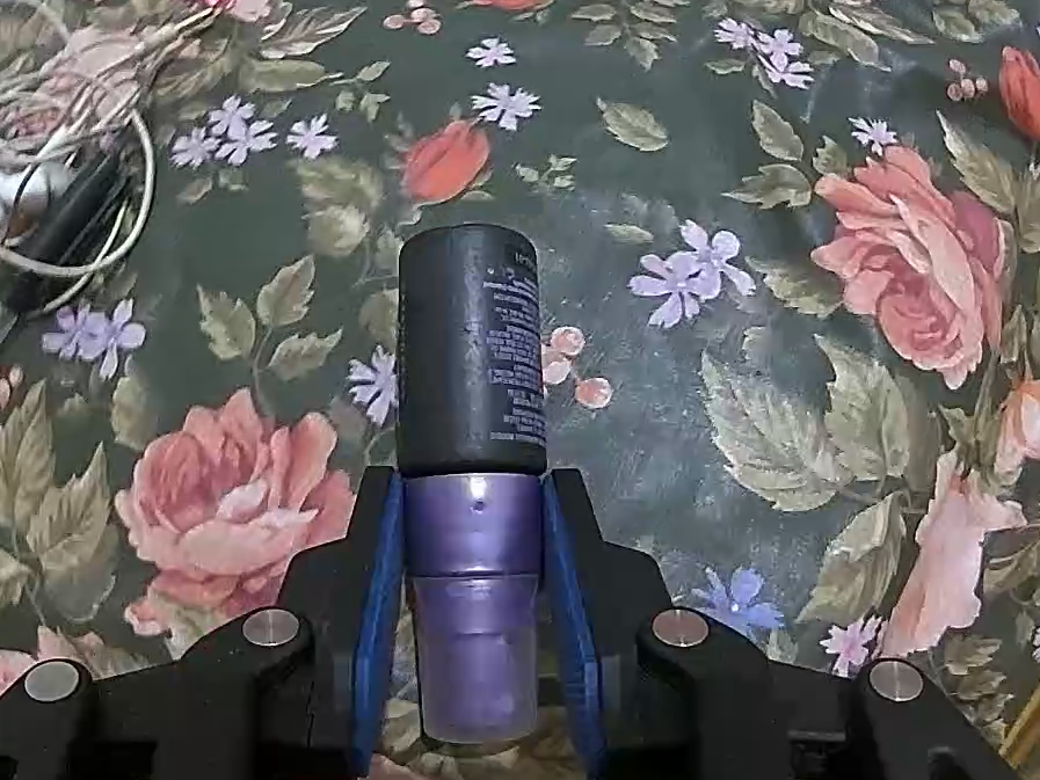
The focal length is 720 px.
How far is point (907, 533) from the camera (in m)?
0.114
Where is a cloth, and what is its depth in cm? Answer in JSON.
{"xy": [852, 44], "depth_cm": 16.2}
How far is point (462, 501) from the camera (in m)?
0.105
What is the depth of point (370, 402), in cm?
13.7
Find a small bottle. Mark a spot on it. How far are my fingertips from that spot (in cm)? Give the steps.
Where the fingertips would meet: at (466, 513), depth ≈ 12.9 cm
Small bottle: at (472, 400), depth ≈ 11.0 cm
Ahead = object depth - fingertip depth = 11.0 - 12.9 = -1.9 cm
Right of the fingertips ≈ 0.1 cm
Down from the fingertips ≈ -2.3 cm
Total distance = √(ahead² + right² + down²) = √((-1.9)² + 0.1² + (-2.3)²) = 3.0 cm
